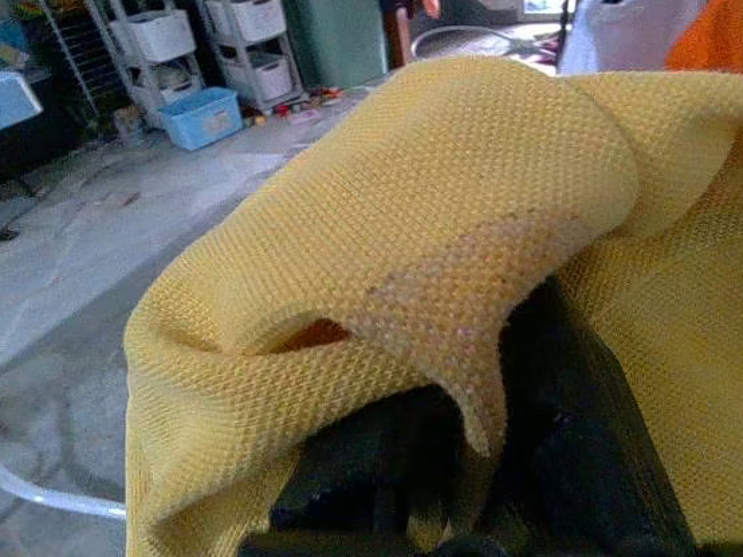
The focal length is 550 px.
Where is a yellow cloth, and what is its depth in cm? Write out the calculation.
Position in the image: (676, 193)
Endpoints: (477, 58), (483, 456)
Size in pixels = √((483 - 477)² + (456 - 58)²) = 398 px
Actual size ≈ 4.8 cm
Depth = focal length · actual size / size in pixels = 550 · 4.8 / 398 = 6.6 cm
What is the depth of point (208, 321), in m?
0.072
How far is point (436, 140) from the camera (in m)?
0.064
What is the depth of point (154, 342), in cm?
7.3
